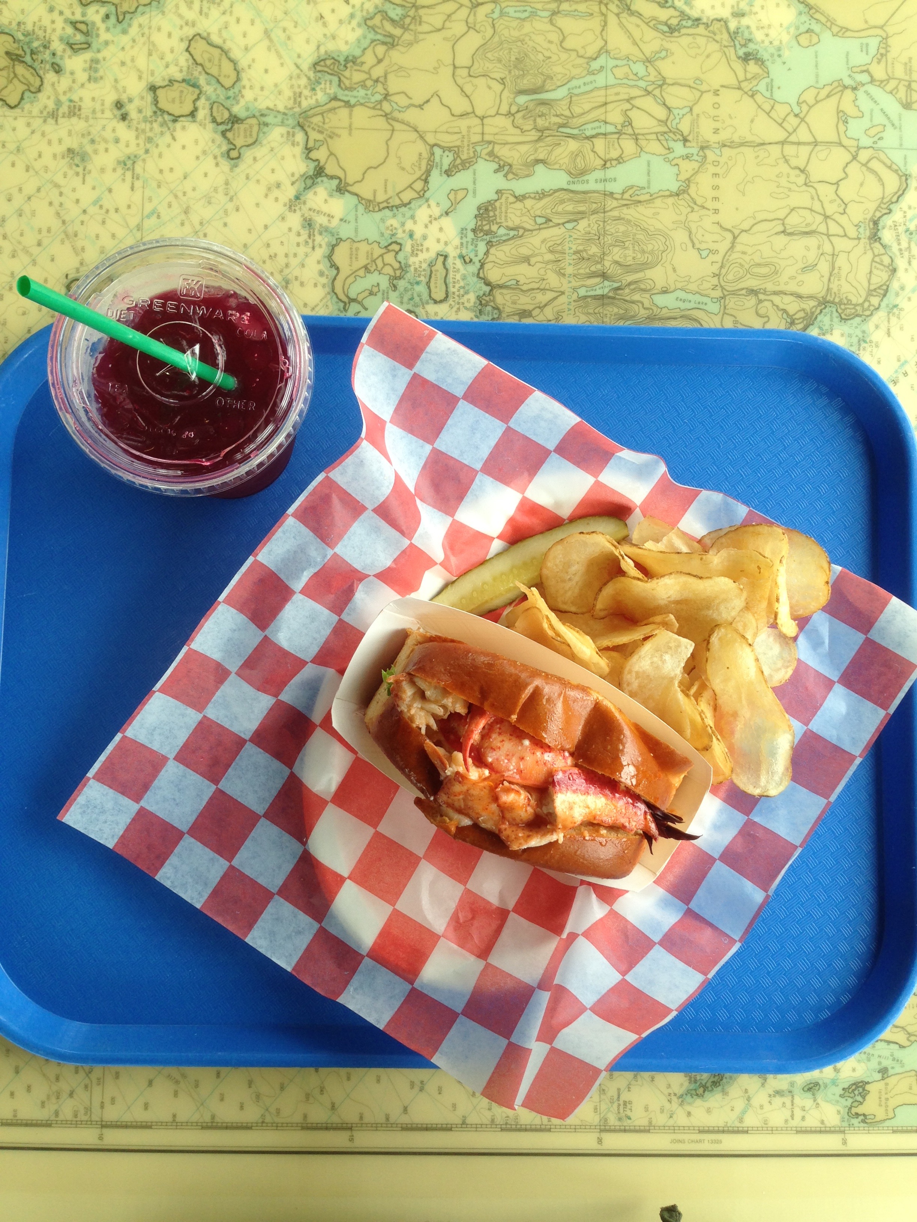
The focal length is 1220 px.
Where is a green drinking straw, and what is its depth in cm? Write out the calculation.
Position in the image: (121, 333)
Edge pixels: (16, 281), (234, 386)
Size in pixels = √((234 − 16)² + (386 − 281)²) = 242 px
Physical size ≈ 9.6 cm
Distance = focal length × physical size ÷ size in pixels = 1220 × 9.6 ÷ 242 = 48.4 cm
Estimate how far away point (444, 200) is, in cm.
64.2
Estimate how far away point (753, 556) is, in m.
0.52
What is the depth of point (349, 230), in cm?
63.7
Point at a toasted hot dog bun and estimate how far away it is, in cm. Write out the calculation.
Position in the image: (544, 723)
Edge pixels: (383, 682), (664, 809)
Size in pixels = √((664 − 383)² + (809 − 682)²) = 308 px
Physical size ≈ 12.3 cm
Distance = focal length × physical size ÷ size in pixels = 1220 × 12.3 ÷ 308 = 48.7 cm
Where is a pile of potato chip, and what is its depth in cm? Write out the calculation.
Position in the image: (687, 632)
Edge pixels: (545, 554), (785, 681)
Size in pixels = √((785 − 545)² + (681 − 554)²) = 272 px
Physical size ≈ 11.6 cm
Distance = focal length × physical size ÷ size in pixels = 1220 × 11.6 ÷ 272 = 52.0 cm
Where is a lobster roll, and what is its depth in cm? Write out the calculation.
Position in the image: (524, 760)
Edge pixels: (380, 687), (693, 838)
Size in pixels = √((693 − 380)² + (838 − 687)²) = 348 px
Physical size ≈ 13.8 cm
Distance = focal length × physical size ÷ size in pixels = 1220 × 13.8 ÷ 348 = 48.4 cm
